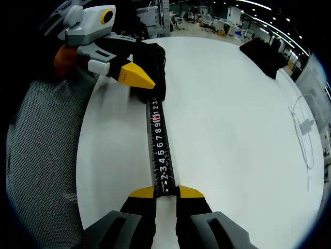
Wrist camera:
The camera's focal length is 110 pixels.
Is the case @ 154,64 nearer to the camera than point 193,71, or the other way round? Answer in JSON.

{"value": "case @ 154,64"}

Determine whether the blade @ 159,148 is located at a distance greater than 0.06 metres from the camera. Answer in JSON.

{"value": true}

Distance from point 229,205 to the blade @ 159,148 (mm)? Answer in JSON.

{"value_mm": 124}

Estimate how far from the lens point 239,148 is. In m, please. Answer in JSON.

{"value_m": 0.137}

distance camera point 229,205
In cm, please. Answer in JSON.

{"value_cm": 10.6}

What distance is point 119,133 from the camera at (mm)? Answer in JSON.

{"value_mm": 156}

